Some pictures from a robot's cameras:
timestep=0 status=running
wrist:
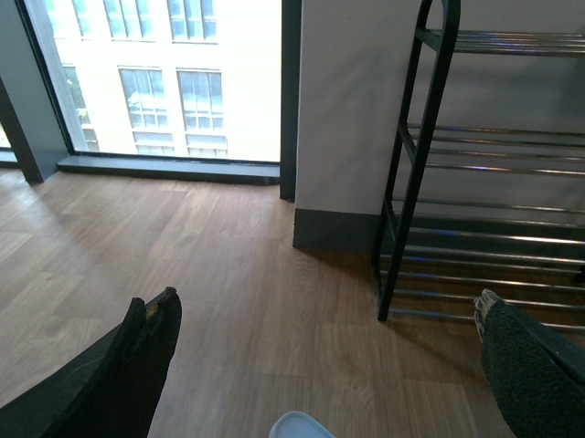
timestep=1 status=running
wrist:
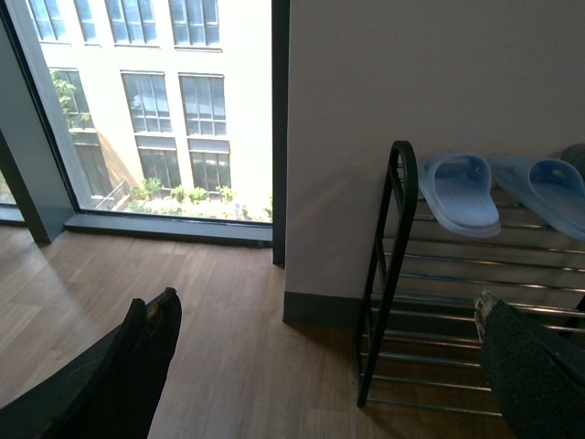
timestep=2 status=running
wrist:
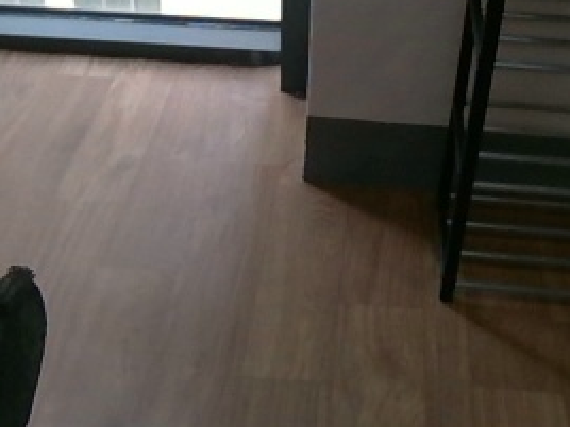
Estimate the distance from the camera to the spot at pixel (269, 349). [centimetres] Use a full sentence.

The distance between the camera and the spot at pixel (269, 349) comes out to 94.3 cm.

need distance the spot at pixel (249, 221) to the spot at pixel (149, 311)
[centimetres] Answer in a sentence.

The distance from the spot at pixel (249, 221) to the spot at pixel (149, 311) is 19.0 cm.

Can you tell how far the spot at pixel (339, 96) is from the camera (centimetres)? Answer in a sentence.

The spot at pixel (339, 96) appears at a camera distance of 106.5 cm.

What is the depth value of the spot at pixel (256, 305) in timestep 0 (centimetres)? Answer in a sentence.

The spot at pixel (256, 305) in timestep 0 appears at a camera distance of 77.0 cm.

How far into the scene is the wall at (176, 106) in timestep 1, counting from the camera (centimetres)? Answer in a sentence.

Measured from the camera, the wall at (176, 106) in timestep 1 is 104.8 cm away.

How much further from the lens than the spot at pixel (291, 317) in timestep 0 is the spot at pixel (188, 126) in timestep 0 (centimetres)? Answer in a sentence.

From the camera, the spot at pixel (188, 126) in timestep 0 is more distant than the spot at pixel (291, 317) in timestep 0 by 57.1 cm.

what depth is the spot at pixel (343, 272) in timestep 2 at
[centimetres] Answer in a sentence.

From the lens, the spot at pixel (343, 272) in timestep 2 is about 102.7 cm away.

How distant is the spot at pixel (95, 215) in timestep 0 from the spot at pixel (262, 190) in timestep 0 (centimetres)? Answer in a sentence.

The actual distance between the spot at pixel (262, 190) in timestep 0 and the spot at pixel (95, 215) in timestep 0 is close to 51.3 cm.

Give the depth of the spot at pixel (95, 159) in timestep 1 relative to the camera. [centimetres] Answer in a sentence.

Seen from the camera, the spot at pixel (95, 159) in timestep 1 lies at a depth of 118.8 cm.

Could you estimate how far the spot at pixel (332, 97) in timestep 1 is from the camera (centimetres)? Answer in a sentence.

The range from the camera to the spot at pixel (332, 97) in timestep 1 is 55.7 cm.

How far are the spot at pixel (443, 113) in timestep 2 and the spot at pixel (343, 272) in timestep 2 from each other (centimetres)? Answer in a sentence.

In the real scene, the spot at pixel (443, 113) in timestep 2 and the spot at pixel (343, 272) in timestep 2 are separated by 23.6 cm, point to point.

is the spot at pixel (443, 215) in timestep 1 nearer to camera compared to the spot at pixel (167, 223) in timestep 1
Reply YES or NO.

YES.

